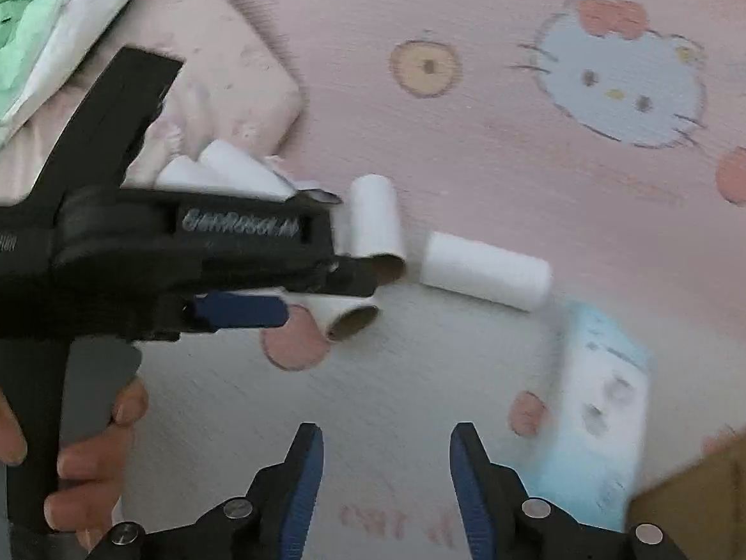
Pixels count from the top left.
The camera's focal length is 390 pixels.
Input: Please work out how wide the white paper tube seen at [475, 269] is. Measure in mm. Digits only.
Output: 43
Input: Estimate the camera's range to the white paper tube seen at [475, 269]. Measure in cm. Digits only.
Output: 29.6
